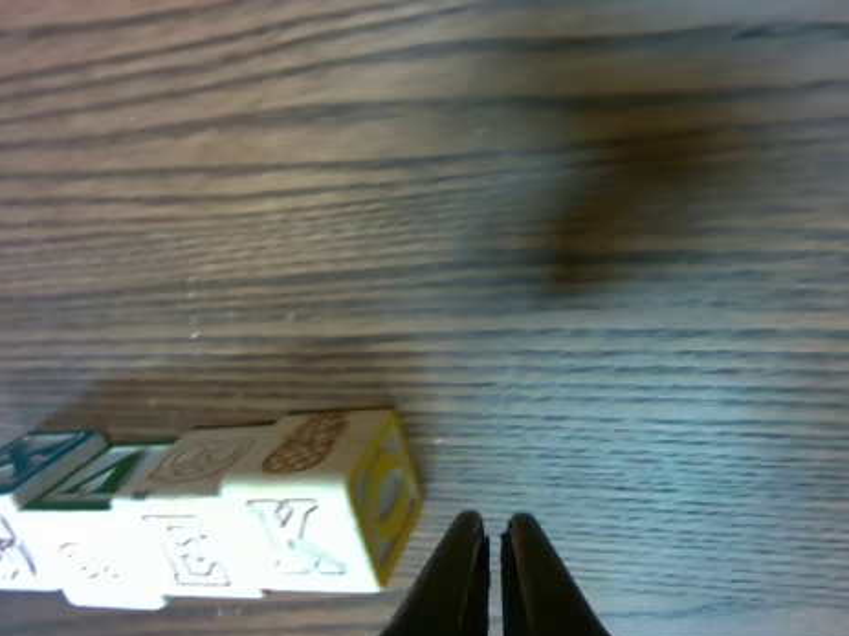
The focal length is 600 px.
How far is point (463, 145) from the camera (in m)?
0.115
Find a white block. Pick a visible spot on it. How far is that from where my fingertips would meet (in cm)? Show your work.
Where the fingertips would meet: at (490, 545), depth ≈ 9.5 cm
White block: at (323, 484), depth ≈ 11.8 cm
Forward = object depth - fingertip depth = 11.8 - 9.5 = 2.3 cm
Right of the fingertips ≈ -3.3 cm
Down from the fingertips ≈ -0.3 cm
Distance = √(forward² + right² + down²) = √(2.3² + (-3.3)² + (-0.3)²) = 4.0 cm
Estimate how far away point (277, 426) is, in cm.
14.7
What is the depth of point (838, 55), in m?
0.097
